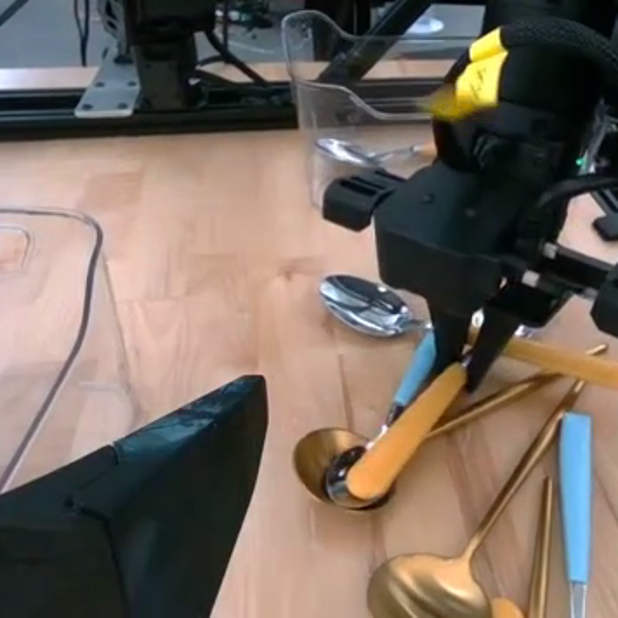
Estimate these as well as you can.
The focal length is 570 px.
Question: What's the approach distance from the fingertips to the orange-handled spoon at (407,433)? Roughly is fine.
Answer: 13 centimetres or so.

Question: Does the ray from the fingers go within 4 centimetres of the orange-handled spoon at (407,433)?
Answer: no

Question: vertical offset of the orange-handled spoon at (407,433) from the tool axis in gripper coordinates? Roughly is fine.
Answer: The gripper should go 9 centimetres down.

